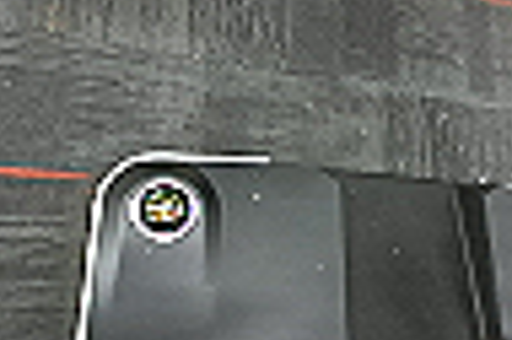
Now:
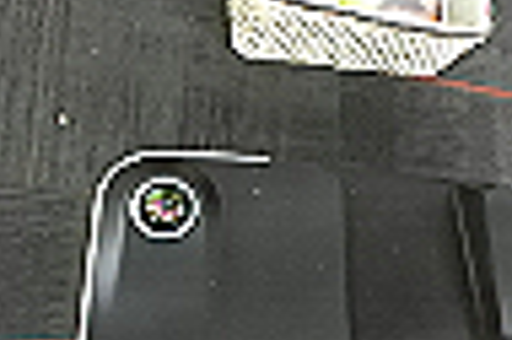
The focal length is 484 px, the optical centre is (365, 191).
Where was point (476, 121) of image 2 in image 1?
[472, 23]
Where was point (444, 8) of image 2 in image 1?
out of view
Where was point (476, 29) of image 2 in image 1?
out of view
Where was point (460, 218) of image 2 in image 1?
moved
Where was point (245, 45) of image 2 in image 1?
out of view
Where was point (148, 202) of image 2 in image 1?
moved
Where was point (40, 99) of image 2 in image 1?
out of view
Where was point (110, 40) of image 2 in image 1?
out of view
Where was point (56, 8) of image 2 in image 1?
out of view
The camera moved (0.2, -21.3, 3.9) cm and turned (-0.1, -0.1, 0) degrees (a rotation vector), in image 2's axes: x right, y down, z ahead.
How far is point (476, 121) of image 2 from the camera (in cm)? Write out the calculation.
In image 1: (472, 23)
Lens distortion: small
Without the rotation = (472, 23) rotated by (0.1, 0.1, 0) degrees = (473, 22)
Disparity in y = 22 − 121 = -99 px
Pixels from centre = 22 − 191 = -169 px
Depth = (focal length × move down − pixels from centre × move ahead) / disparity = (484 × (-21.3) − (-169) × 3.9) / (-99) = (-10309.2 − (-659.1)) / (-99) = -9650.1 / (-99) = 97.5 cm
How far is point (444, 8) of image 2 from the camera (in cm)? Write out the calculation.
In image 1: out of view, so can't triangulate
Estimated depth ≈ 85.2 cm
